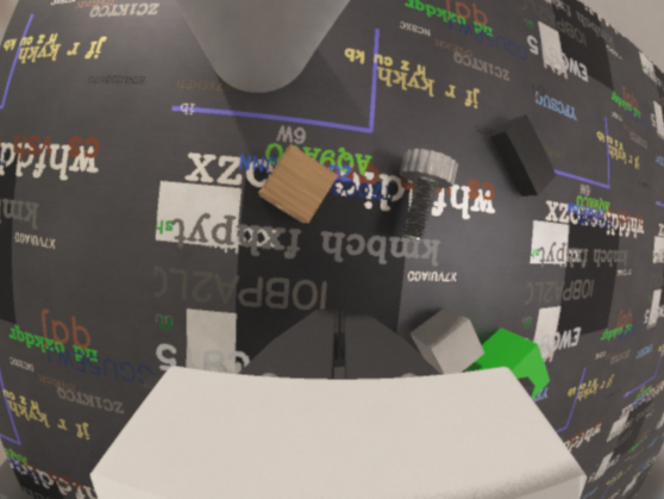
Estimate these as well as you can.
end effector tip to the block @ (524, 156) distance	14.8 centimetres.
the block @ (298, 185) offset left or right of the gripper	Left: 1.8 centimetres.
gripper-frame offset to the cube @ (448, 342)	Right: 5.6 centimetres; down: 2.4 centimetres; forward: 1.9 centimetres.
the cube @ (513, 357) L-R distance from jaws	Right: 10.3 centimetres.
the bolt alignment move from the gripper axis	Right: 4.3 centimetres; up: 5.9 centimetres.
lateral correction for the spot at pixel (540, 135)	Right.
